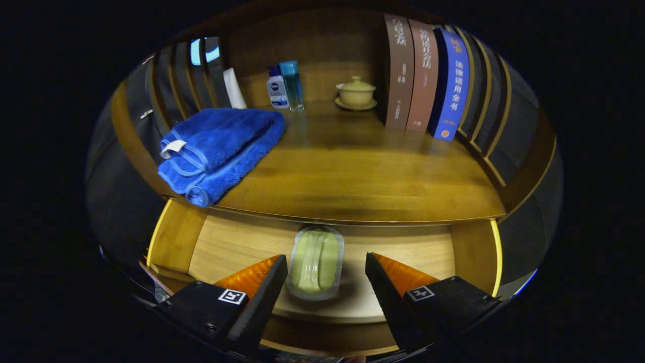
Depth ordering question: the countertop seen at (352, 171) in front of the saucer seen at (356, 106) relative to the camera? yes
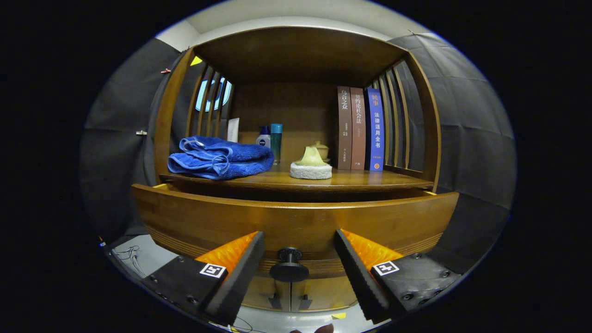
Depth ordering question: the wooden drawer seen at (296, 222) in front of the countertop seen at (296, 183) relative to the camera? yes
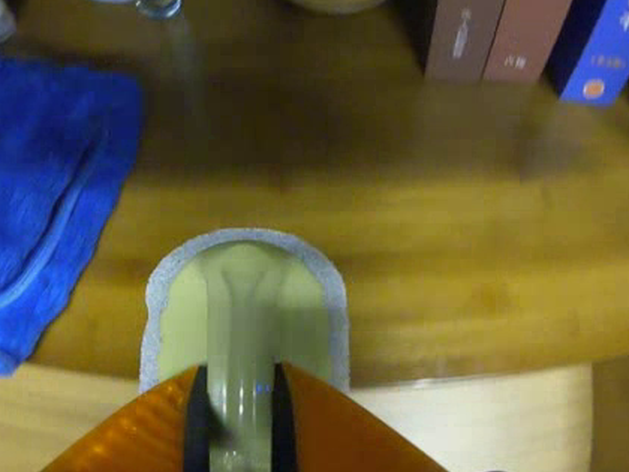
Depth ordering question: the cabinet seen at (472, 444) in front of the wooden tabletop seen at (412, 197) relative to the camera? no
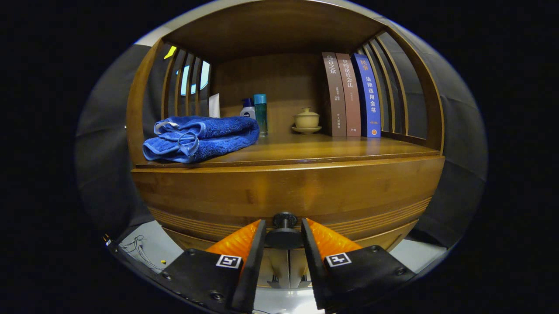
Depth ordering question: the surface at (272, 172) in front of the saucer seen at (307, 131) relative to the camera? yes
